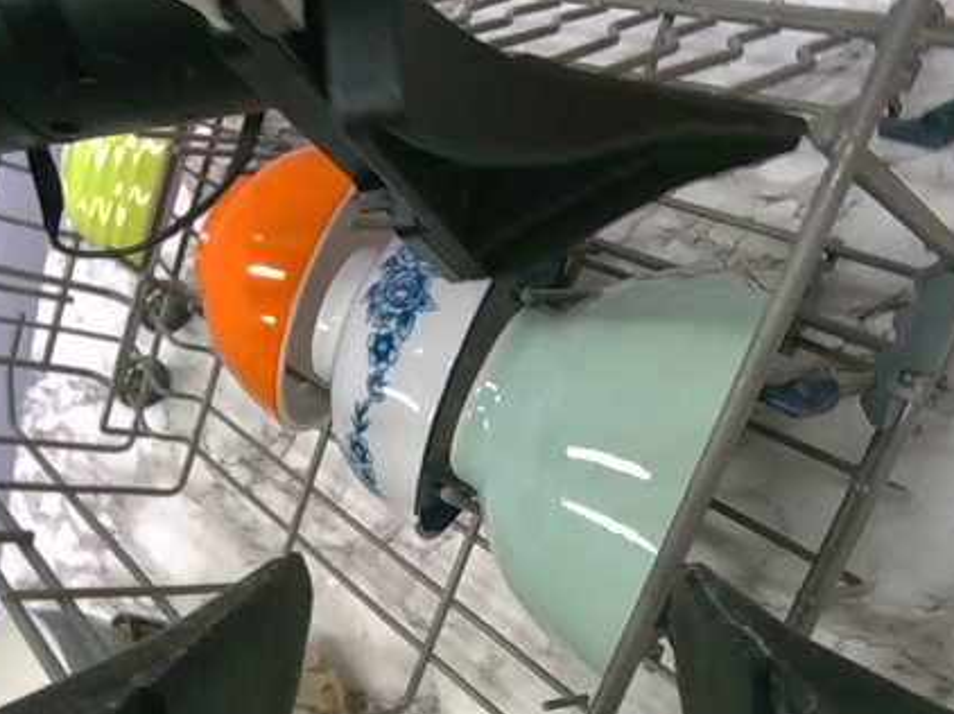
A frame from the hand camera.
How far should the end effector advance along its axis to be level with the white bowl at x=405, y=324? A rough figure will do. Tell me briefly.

11 cm ahead.

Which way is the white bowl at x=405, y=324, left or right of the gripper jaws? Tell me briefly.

Left, judging by the image.

